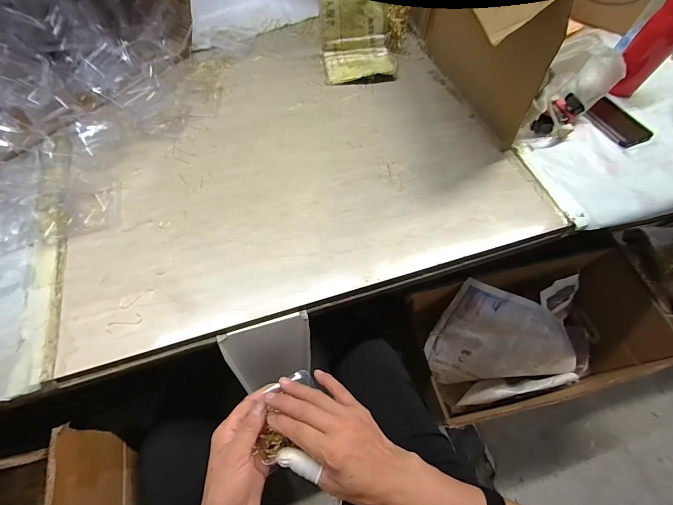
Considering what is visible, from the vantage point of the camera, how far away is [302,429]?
1.042 ft

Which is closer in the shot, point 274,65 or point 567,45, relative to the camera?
point 567,45

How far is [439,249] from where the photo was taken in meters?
0.484

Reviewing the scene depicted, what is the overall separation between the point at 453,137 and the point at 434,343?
53.8 centimetres

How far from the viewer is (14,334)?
15.69 inches

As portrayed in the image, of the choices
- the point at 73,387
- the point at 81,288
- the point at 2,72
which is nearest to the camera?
the point at 73,387

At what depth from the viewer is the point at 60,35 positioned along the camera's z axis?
0.544 metres

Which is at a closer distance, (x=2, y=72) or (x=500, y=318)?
(x=2, y=72)

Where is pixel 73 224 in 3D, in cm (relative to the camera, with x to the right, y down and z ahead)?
(-38.9, -4.2, 48.0)

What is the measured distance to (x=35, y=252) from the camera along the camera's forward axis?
0.456 meters

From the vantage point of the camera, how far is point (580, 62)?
54.5 cm

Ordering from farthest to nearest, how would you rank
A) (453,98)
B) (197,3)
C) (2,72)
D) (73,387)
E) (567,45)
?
(197,3)
(453,98)
(567,45)
(2,72)
(73,387)

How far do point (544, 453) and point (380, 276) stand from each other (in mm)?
1089

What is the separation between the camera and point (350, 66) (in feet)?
2.227

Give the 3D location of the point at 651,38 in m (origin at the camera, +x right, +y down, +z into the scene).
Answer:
(0.610, -0.416, 0.629)

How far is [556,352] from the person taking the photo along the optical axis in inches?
34.27

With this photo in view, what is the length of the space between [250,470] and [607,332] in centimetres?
113.5

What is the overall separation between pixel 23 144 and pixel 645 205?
40.27 inches

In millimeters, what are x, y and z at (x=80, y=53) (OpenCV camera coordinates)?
(-442, -344, 561)

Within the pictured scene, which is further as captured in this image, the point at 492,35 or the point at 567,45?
the point at 567,45

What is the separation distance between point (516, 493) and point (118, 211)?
132.5cm

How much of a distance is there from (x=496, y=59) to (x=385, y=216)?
1.091 feet

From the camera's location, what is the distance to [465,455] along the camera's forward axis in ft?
3.450
